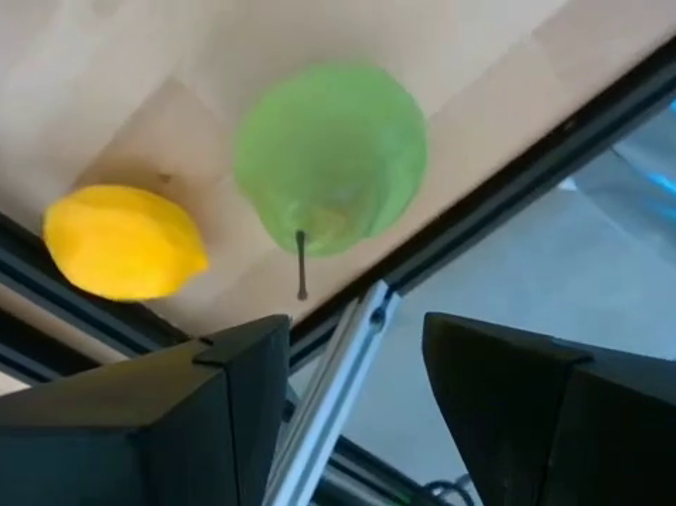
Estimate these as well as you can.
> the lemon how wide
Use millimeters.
about 64 millimeters
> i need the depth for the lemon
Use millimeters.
about 187 millimeters
